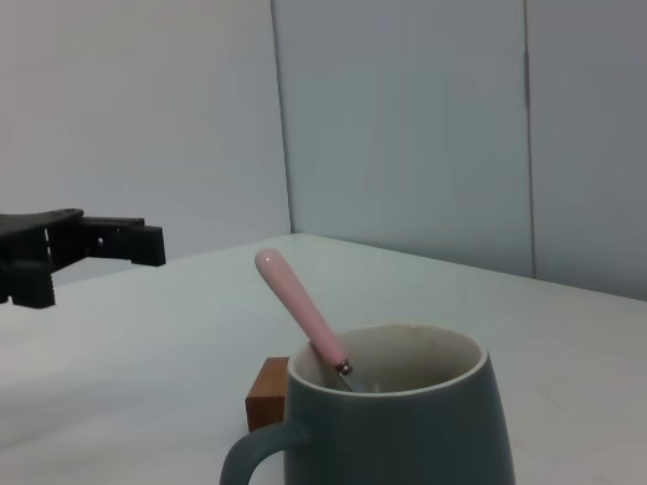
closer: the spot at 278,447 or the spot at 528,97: spot at 278,447
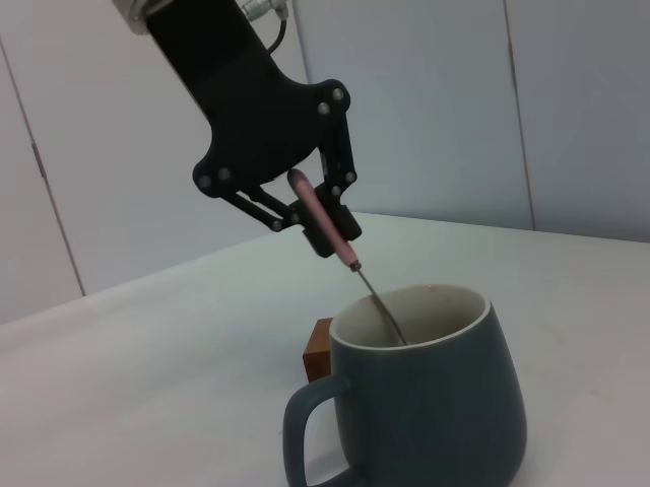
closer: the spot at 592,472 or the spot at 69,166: spot at 592,472
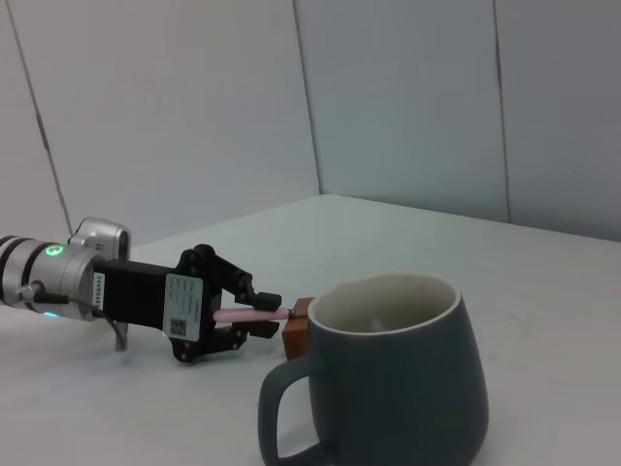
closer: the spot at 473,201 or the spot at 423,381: spot at 423,381
